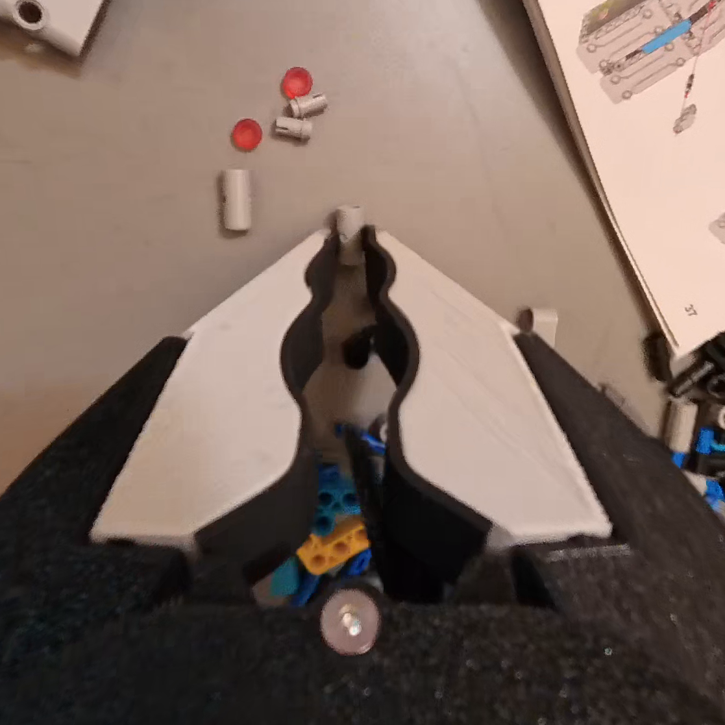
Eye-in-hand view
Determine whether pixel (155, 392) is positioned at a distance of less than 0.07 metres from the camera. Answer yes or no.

no

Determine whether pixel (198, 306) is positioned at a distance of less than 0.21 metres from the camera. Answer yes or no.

yes

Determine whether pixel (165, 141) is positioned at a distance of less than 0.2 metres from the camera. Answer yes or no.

yes

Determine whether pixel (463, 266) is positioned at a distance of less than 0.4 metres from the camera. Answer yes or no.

yes

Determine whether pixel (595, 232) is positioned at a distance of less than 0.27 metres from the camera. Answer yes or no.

yes

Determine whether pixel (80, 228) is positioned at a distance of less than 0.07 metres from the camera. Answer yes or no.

no

